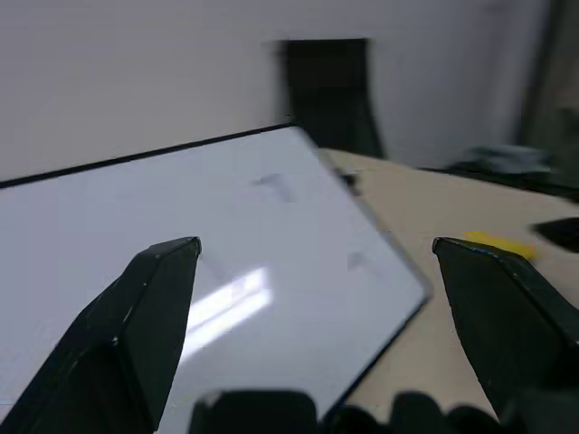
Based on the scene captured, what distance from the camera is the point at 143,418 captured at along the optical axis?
0.218 feet

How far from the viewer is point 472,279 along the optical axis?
8.5cm

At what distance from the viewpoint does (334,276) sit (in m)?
0.245

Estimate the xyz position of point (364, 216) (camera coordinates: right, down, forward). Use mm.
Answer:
(61, -1, 292)

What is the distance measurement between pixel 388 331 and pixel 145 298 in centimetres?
21.0

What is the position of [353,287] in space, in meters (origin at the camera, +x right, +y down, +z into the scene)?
(0.044, 0.048, 0.248)

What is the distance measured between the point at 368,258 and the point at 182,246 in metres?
0.202

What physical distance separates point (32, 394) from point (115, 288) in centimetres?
2.1

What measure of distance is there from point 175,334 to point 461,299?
0.071 meters

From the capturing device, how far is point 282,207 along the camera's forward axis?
0.843 ft

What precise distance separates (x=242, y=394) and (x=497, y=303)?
0.183 ft

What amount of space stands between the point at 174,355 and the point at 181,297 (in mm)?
14

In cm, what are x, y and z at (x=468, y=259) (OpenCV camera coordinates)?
(4.4, 1.0, 8.7)

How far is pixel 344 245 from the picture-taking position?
265 mm

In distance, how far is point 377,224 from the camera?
0.295 meters

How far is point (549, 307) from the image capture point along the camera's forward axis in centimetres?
6.4

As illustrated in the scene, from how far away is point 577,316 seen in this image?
0.063 m

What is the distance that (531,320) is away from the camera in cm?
6.6
